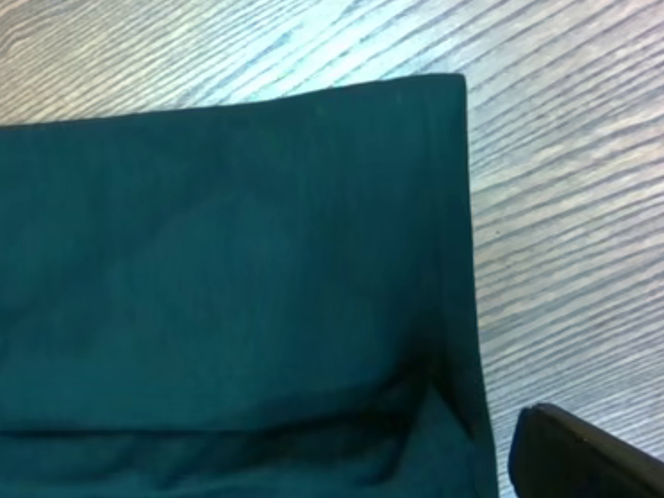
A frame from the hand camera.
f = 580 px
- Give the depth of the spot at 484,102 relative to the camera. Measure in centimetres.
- 31.3 cm
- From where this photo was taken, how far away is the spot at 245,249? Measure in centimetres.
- 32.5 cm
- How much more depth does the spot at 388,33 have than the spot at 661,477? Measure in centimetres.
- 23.8 cm
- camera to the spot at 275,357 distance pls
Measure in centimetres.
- 32.8 cm
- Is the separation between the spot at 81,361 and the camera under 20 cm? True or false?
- false
